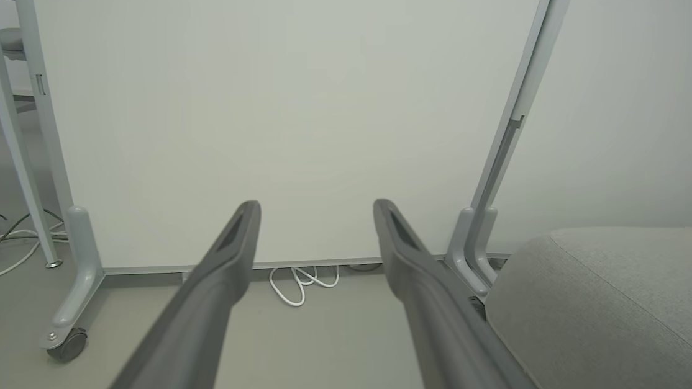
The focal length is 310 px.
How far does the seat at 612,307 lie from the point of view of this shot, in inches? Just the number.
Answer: 17.6
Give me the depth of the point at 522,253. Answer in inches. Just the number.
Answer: 24.3
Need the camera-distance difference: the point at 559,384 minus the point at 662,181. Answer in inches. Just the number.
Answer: -20.3
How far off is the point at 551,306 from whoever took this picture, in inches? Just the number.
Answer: 20.7
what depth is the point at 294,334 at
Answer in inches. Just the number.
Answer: 27.5
